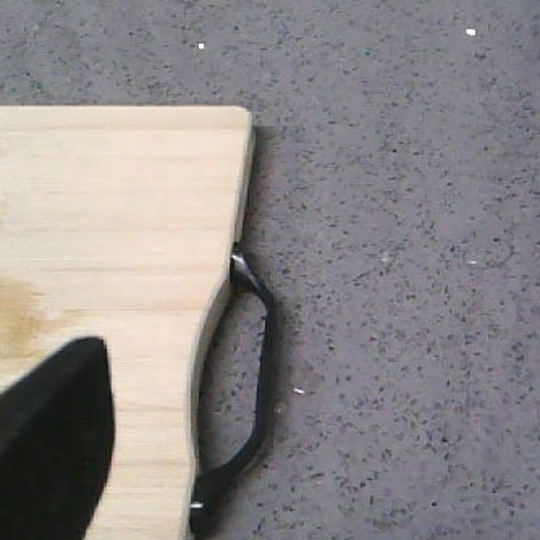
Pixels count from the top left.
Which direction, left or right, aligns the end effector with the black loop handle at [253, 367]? Left.
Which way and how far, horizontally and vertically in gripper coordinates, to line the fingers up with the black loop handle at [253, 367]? 4.8 centimetres to the left; 10.9 centimetres down.
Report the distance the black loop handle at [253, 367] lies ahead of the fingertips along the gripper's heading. 16.5 centimetres.
